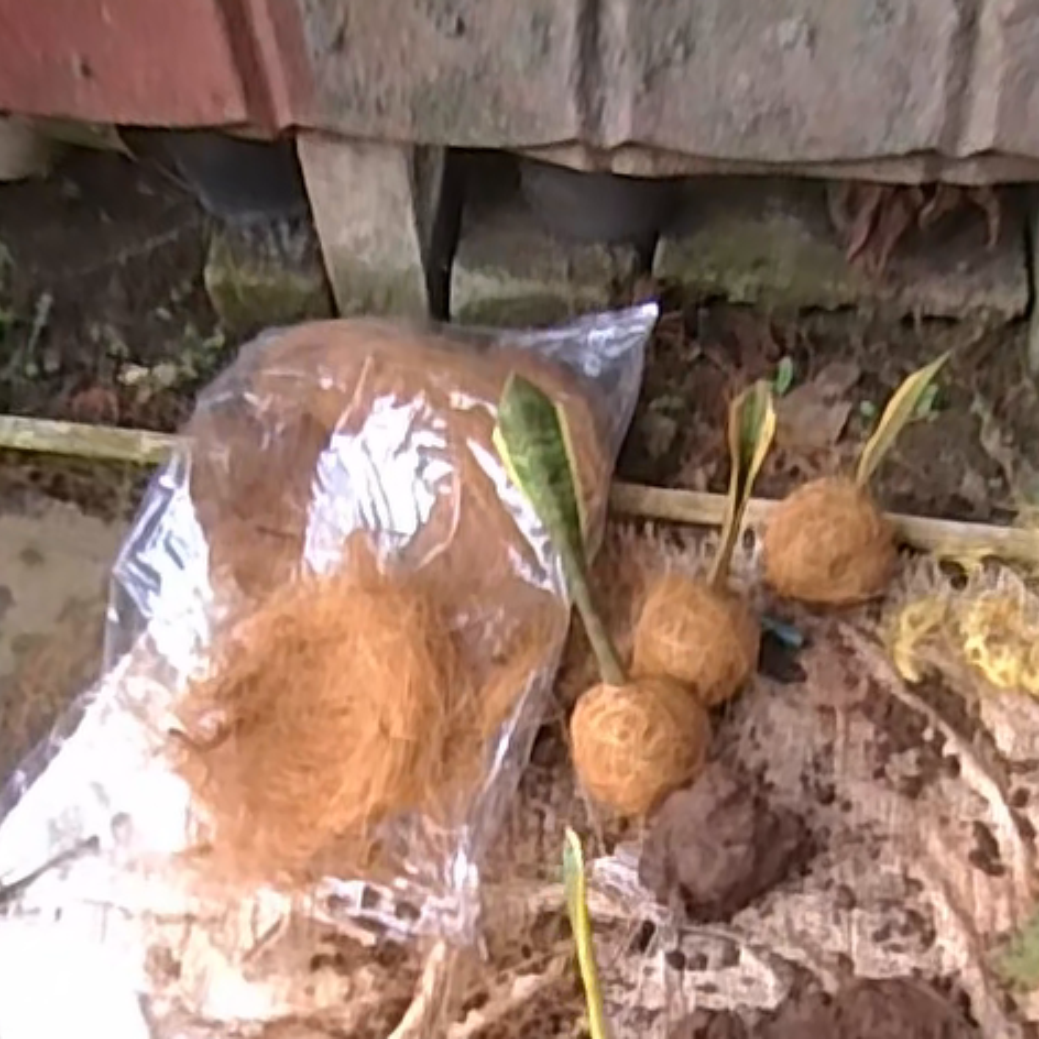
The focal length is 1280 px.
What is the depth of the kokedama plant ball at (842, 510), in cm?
86.3
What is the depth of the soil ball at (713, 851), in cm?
74.2
